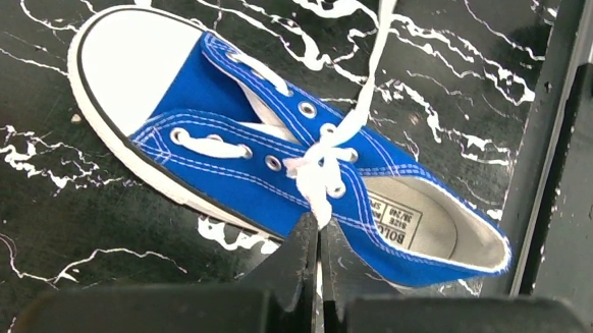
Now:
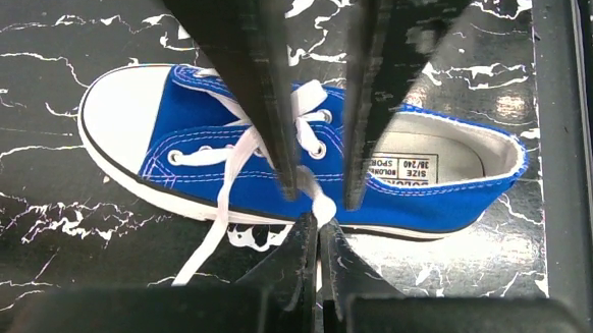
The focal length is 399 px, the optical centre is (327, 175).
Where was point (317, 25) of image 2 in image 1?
[350, 38]
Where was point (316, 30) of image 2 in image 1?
[348, 41]
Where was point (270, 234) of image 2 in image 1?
[241, 235]
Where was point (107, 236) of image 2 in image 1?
[60, 183]
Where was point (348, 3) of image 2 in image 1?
[386, 29]
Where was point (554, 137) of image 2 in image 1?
[508, 221]
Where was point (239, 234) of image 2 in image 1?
[210, 226]
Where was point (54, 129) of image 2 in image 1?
[24, 35]
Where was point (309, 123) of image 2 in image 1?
[337, 160]
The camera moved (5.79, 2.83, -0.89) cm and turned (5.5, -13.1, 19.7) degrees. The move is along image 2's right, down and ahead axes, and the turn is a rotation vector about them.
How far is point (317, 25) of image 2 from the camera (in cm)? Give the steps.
In image 1: (350, 38)
Lens distortion: small
Corrected for the turn = (350, 38) rotated by (-5.5, 13.1, -19.7) degrees = (399, 61)
Parallax in x = 399 - 317 = 82 px
Pixels from centre = 399 - 327 = 72 px
Depth = (focal length · move right - pixels from centre · move ahead) / parallax = (399 · 5.79 - 72 · (-0.89)) / 82 = (2310.21 - (-64.08)) / 82 = 2374.29 / 82 = 29.0 cm
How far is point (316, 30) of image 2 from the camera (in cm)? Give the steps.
In image 1: (348, 41)
Lens distortion: small
Corrected for the turn = (348, 41) rotated by (-5.5, 13.1, -19.7) degrees = (398, 64)
Parallax in x = 398 - 316 = 82 px
Pixels from centre = 398 - 327 = 71 px
Depth = (focal length · move right - pixels from centre · move ahead) / parallax = (399 · 5.79 - 71 · (-0.89)) / 82 = (2310.21 - (-63.19)) / 82 = 2373.4 / 82 = 28.9 cm
